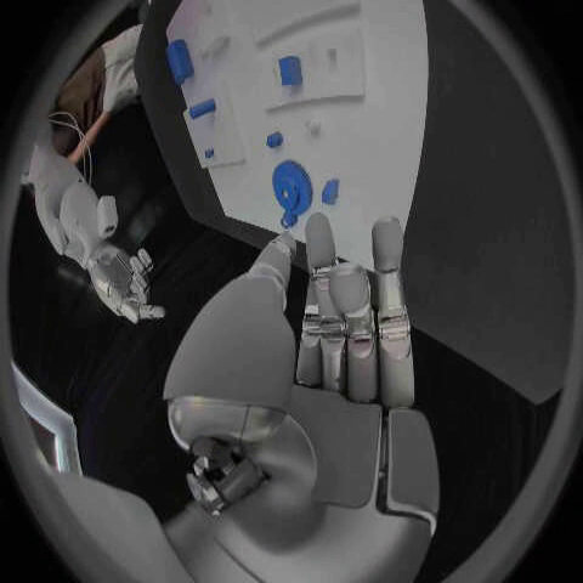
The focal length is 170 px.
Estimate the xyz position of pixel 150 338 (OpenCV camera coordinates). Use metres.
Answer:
(-0.910, 0.230, 0.781)

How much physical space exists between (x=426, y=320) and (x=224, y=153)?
1.242 feet

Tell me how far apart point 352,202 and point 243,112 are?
17.4 cm

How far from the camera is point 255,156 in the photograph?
206 mm

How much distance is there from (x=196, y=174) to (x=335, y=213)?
15.21 inches

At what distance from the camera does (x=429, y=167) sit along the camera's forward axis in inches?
3.95

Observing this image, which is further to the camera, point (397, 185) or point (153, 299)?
point (153, 299)

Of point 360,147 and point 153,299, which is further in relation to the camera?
point 153,299

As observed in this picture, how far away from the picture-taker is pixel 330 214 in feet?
0.651

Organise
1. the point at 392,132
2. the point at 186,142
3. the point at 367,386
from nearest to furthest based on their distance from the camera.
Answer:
1. the point at 367,386
2. the point at 392,132
3. the point at 186,142

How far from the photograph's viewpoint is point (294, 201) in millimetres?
194

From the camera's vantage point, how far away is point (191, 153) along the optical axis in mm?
301

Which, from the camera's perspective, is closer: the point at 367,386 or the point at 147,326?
the point at 367,386

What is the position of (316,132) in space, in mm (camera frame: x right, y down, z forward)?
(21, -132, 141)

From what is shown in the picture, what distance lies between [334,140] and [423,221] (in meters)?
0.110

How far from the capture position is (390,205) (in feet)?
0.473

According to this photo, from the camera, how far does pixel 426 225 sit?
0.434 ft

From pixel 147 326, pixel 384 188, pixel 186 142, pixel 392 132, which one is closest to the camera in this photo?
pixel 392 132

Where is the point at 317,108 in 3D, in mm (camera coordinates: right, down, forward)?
(21, -143, 123)

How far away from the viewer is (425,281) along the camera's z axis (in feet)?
0.551

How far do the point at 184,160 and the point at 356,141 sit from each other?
0.459m

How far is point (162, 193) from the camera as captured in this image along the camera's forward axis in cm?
82.3

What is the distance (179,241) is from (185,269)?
0.232 metres
